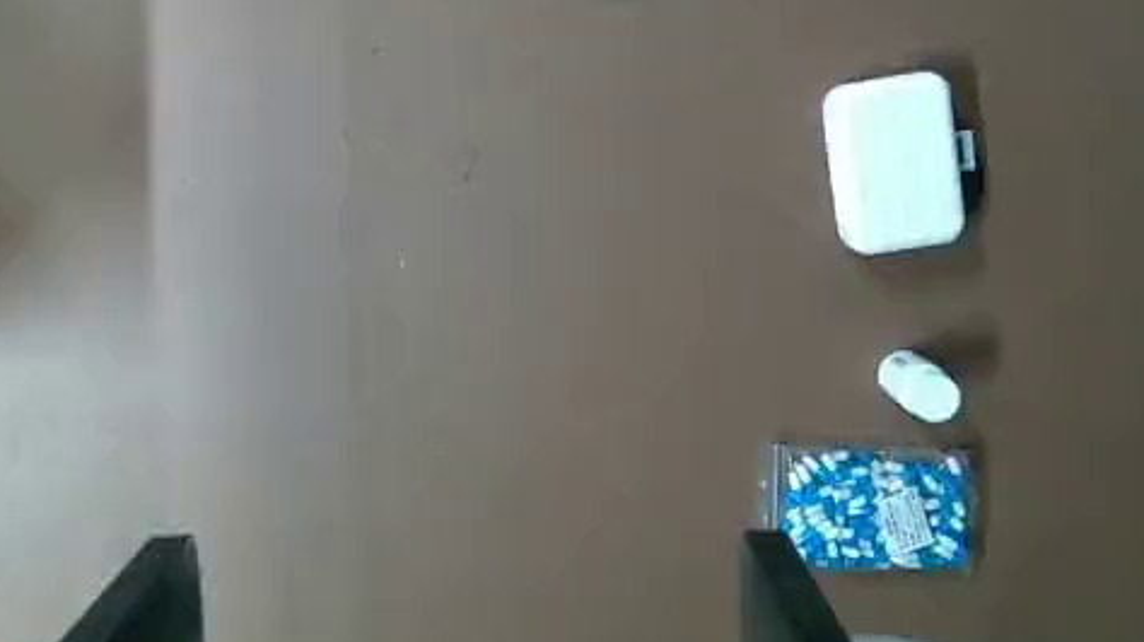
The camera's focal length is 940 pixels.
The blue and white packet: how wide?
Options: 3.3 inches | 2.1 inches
3.3 inches
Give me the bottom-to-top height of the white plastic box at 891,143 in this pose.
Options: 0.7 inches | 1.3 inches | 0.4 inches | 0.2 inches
1.3 inches
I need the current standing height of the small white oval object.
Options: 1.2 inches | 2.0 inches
2.0 inches
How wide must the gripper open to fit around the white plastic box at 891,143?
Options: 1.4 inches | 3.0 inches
3.0 inches
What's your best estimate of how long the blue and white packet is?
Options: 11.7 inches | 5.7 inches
5.7 inches
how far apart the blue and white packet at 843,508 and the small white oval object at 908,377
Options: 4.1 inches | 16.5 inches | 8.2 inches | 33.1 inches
4.1 inches
